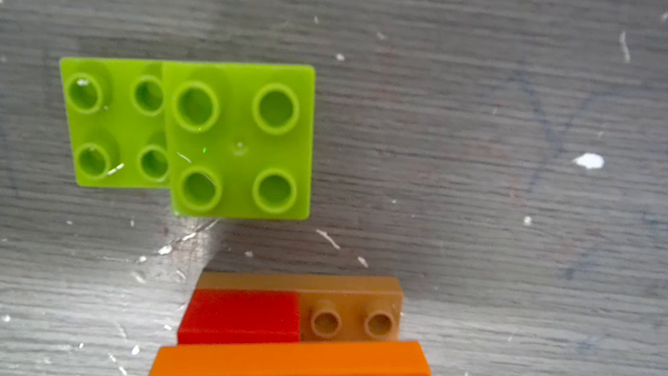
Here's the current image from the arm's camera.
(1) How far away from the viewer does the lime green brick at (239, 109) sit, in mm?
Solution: Around 77 mm.
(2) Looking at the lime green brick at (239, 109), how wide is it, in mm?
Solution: Maybe 30 mm.
